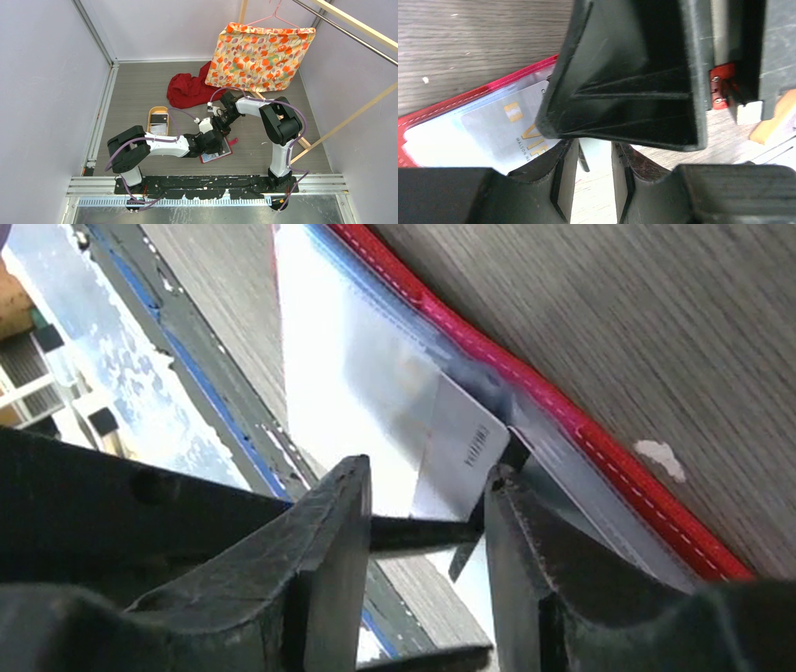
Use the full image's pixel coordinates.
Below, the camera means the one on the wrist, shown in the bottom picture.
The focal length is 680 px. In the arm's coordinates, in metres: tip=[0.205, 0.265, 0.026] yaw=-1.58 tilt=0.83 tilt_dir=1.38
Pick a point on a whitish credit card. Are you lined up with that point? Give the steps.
Whitish credit card: pixel (461, 451)
Where the gripper would land if lowered vertically: (461, 449)
Error right in the image ≈ -0.001 m
Error up in the image ≈ -0.001 m
Image right, in the arm's axes = (cos(yaw), sin(yaw)) = (cos(-1.58), sin(-1.58)) = (-0.009, -1.000)
Image up, in the arm's axes = (-sin(yaw), cos(yaw)) = (1.000, -0.009)
Move = error right × image right + error up × image up = -0.001 × (-0.009, -1.000) + (-0.001) × (1.000, -0.009) = (-0.001, 0.001) m
Goal = tip + move = (0.205, 0.265) + (-0.001, 0.001) = (0.204, 0.266) m
Length of the move = √((-0.001)² + 0.001²) = 0.001 m
Lined up (within 0.02 m)? 0.001 < 0.02, so yes
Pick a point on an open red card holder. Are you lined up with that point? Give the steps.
Open red card holder: pixel (567, 423)
Where the gripper would land if lowered vertically: (461, 449)
Error right in the image ≈ 0.022 m
Error up in the image ≈ 0.020 m
Image right, in the arm's axes = (cos(yaw), sin(yaw)) = (cos(-1.58), sin(-1.58)) = (-0.009, -1.000)
Image up, in the arm's axes = (-sin(yaw), cos(yaw)) = (1.000, -0.009)
Move = error right × image right + error up × image up = 0.022 × (-0.009, -1.000) + 0.020 × (1.000, -0.009) = (0.020, -0.022) m
Goal = tip + move = (0.205, 0.265) + (0.020, -0.022) = (0.225, 0.243) m
Length of the move = √(0.020² + (-0.022)²) = 0.030 m
Lined up (within 0.02 m)? 0.030 ≥ 0.02, so no
